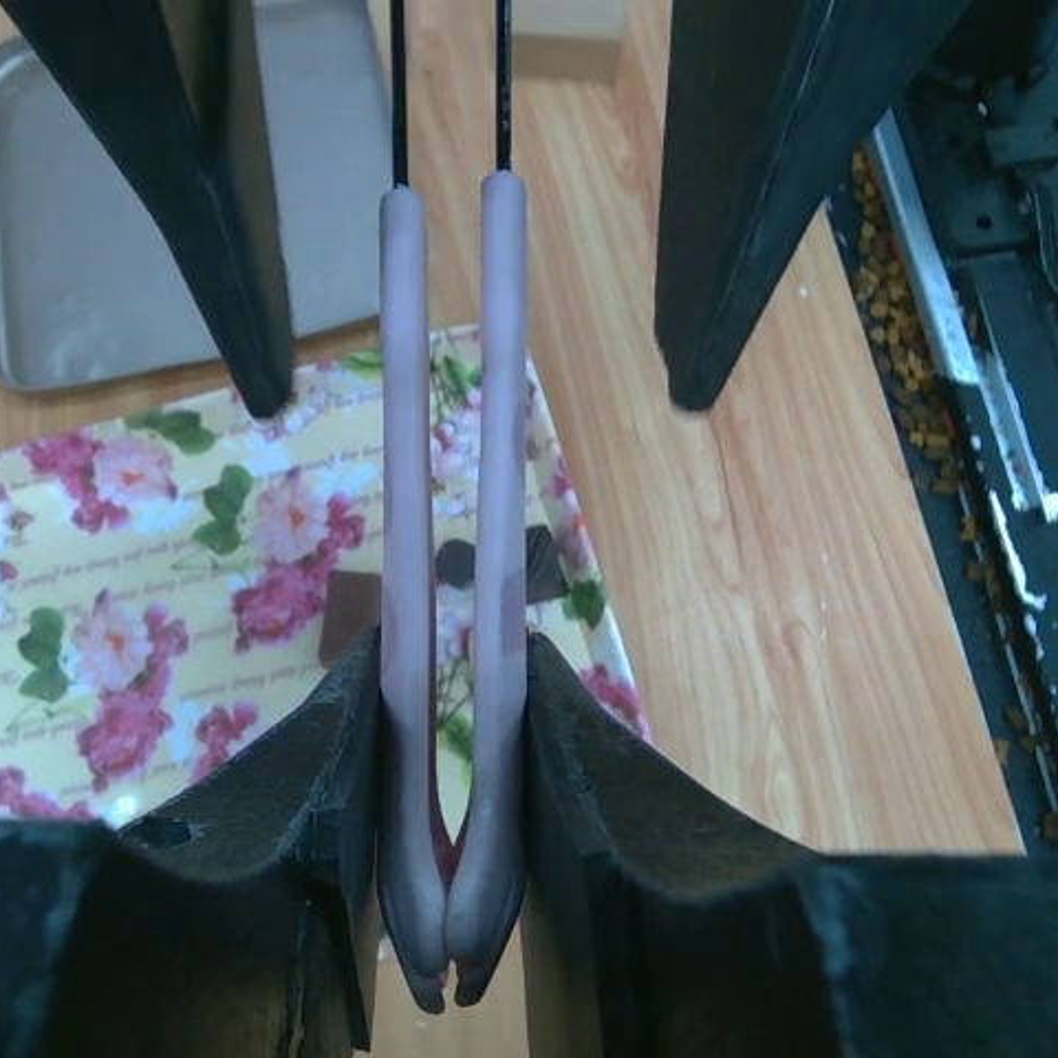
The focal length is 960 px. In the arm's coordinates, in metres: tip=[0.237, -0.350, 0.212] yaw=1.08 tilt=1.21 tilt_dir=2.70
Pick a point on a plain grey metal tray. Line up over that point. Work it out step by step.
Plain grey metal tray: at (93, 318)
Going straight down, the gripper lands at: (455, 649)
Error right in the image ≈ -0.179 m
Error up in the image ≈ 0.182 m
Image right, in the arm's axes = (cos(yaw), sin(yaw)) = (cos(1.08), sin(1.08)) = (0.471, 0.882)
Image up, in the arm's axes = (-sin(yaw), cos(yaw)) = (-0.882, 0.471)
Move = error right · image right + error up · image up = -0.179 · (0.471, 0.882) + 0.182 · (-0.882, 0.471) = (-0.245, -0.072) m
Target = tip + move = (0.237, -0.350) + (-0.245, -0.072) = (-0.008, -0.422) m
Length of the move = √((-0.245)² + (-0.072)²) = 0.255 m
Already lined up (within 0.02 m)? 0.255 ≥ 0.02, so no
